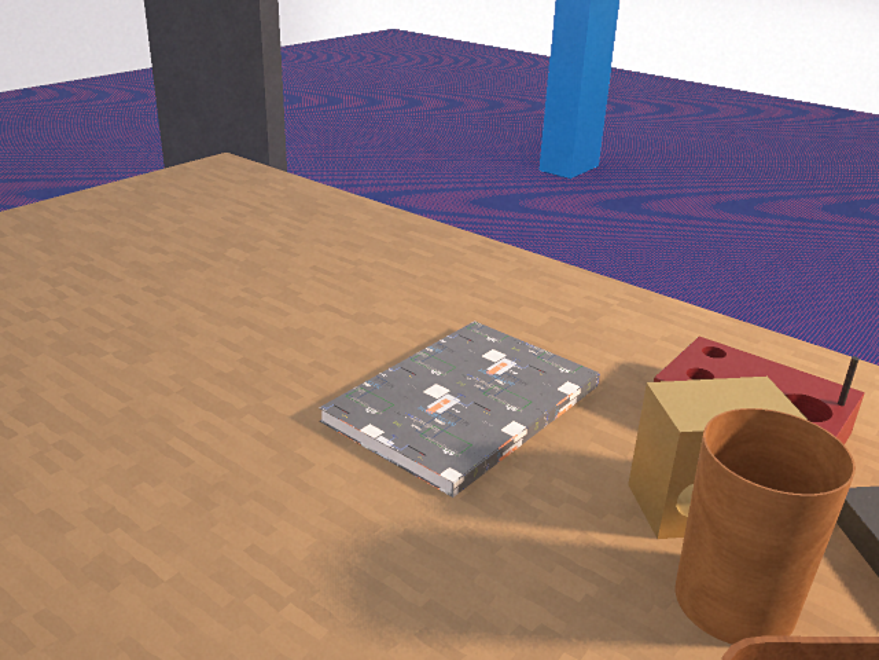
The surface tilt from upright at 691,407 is 90 degrees.
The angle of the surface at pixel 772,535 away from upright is 2 degrees.
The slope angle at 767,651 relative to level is 90 degrees.
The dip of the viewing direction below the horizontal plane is 29 degrees.
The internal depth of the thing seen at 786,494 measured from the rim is 0.13m.
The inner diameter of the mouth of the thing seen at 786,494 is 0.09m.
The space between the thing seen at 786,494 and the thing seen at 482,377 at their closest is 0.17m.
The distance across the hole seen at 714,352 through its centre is 0.02m.
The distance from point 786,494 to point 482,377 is 0.35m.
